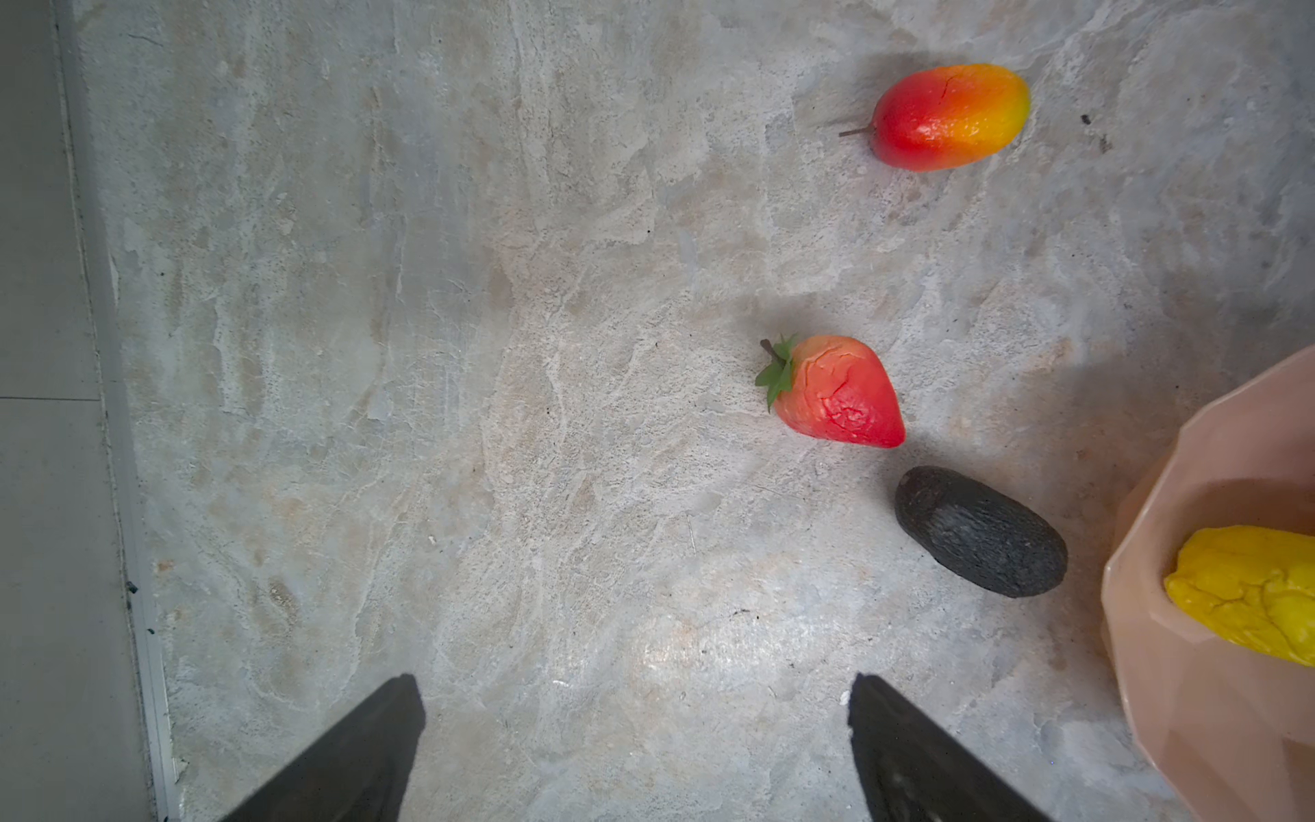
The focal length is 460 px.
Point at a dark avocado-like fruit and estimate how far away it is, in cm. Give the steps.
Position in the image: (983, 535)
Edge pixels: (958, 574), (1000, 493)
Apparent size = √((1000 − 958)² + (574 − 493)²) = 91 px
Real size ≈ 4.7 cm
Depth = focal length × real size ÷ apparent size = 460 × 4.7 ÷ 91 = 23.8 cm
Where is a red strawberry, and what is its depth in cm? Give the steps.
Position in the image: (824, 378)
Edge pixels: (757, 376), (895, 396)
Apparent size = √((895 − 757)² + (396 − 376)²) = 139 px
Real size ≈ 7.3 cm
Depth = focal length × real size ÷ apparent size = 460 × 7.3 ÷ 139 = 24.2 cm
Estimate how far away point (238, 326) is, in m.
0.258
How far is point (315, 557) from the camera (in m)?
0.264
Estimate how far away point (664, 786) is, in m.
0.277
